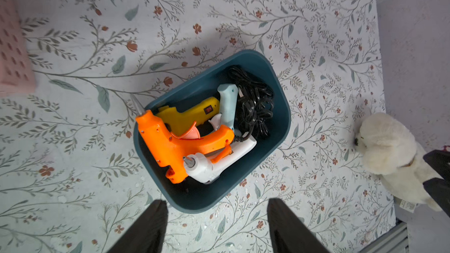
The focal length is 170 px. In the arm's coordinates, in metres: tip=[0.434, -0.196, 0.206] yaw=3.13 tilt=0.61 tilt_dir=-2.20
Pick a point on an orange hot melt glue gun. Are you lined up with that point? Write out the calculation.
Orange hot melt glue gun: at (175, 143)
Going straight down, the gripper lands at: (184, 157)
Error right in the picture ≈ -0.010 m
Error up in the picture ≈ 0.017 m
Picture right, in the arm's axes = (cos(yaw), sin(yaw)) = (cos(3.13), sin(3.13)) = (-1.000, 0.012)
Picture up, in the arm's axes = (-sin(yaw), cos(yaw)) = (-0.012, -1.000)
Move = error right × picture right + error up × picture up = -0.010 × (-1.000, 0.012) + 0.017 × (-0.012, -1.000) = (0.010, -0.017) m
Goal = tip + move = (0.434, -0.196) + (0.010, -0.017) = (0.444, -0.213) m
Distance to move = √(0.010² + (-0.017)²) = 0.01972 m
Lined up (within 0.02 m)? 0.01972 < 0.02, so yes
